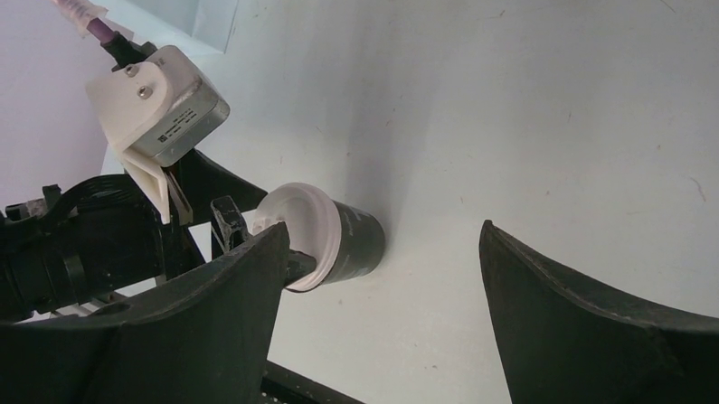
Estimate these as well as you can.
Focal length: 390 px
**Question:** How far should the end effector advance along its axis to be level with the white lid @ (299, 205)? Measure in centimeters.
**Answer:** 11.0 cm

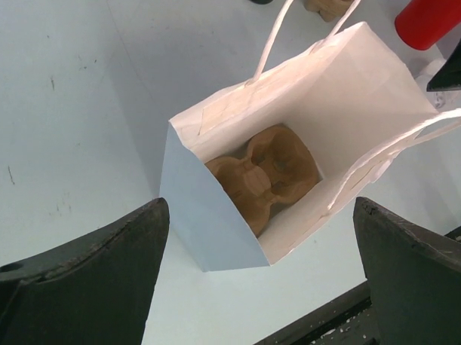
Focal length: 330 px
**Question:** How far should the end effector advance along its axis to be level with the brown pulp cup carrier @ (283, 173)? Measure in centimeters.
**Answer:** 22.1 cm

